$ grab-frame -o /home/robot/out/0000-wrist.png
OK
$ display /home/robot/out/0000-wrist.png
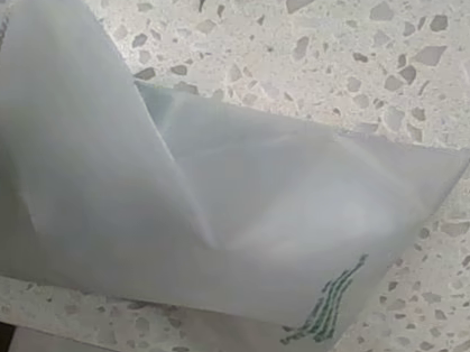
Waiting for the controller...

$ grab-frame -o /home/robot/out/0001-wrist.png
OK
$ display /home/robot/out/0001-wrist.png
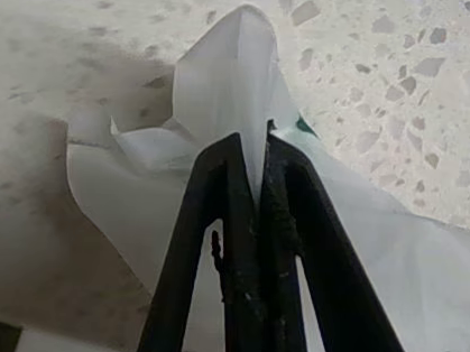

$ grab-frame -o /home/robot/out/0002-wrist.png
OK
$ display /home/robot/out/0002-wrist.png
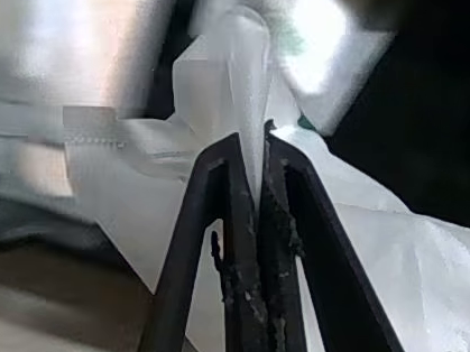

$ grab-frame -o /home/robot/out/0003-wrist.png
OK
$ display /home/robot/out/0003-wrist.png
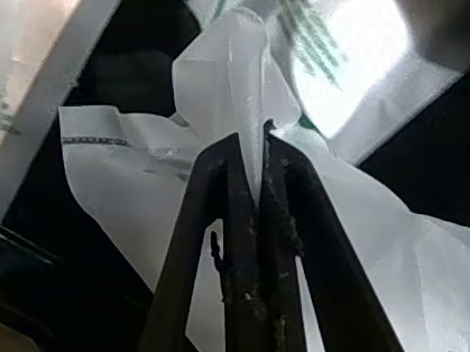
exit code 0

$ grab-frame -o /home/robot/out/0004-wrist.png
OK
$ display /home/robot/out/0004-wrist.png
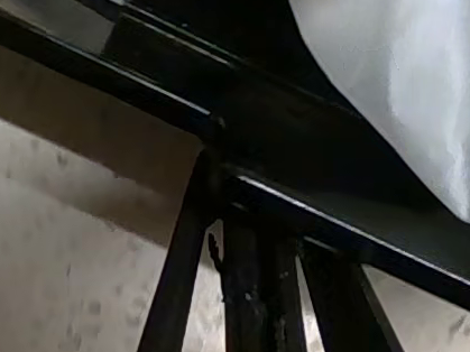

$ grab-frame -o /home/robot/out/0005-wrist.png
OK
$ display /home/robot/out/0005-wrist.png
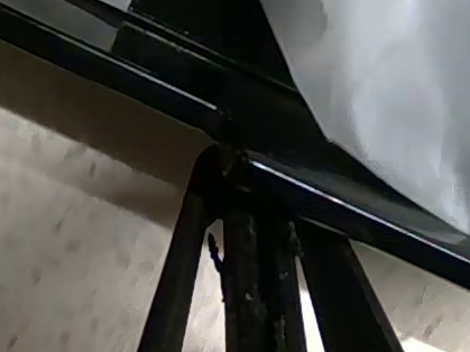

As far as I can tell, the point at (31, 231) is 157 mm from the camera.
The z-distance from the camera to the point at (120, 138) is 150 mm.
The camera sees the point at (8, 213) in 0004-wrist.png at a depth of 158 mm.
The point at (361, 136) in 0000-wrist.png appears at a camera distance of 149 mm.
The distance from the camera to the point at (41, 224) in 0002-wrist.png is 246 mm.
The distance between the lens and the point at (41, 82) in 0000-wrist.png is 136 mm.
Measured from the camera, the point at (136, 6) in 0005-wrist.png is 141 mm away.
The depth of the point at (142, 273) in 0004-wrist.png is 164 mm.
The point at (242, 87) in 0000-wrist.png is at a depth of 142 mm.
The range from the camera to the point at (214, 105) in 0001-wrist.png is 137 mm.
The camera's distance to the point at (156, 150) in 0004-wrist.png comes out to 152 mm.
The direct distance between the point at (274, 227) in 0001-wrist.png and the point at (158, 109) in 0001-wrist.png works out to 51 mm.
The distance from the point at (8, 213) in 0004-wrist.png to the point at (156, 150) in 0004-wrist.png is 37 mm.
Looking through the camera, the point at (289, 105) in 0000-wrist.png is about 145 mm away.
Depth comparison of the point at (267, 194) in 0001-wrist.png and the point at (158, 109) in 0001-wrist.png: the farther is the point at (158, 109) in 0001-wrist.png.
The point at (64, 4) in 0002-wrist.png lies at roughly 231 mm from the camera.
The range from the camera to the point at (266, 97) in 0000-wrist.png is 144 mm.
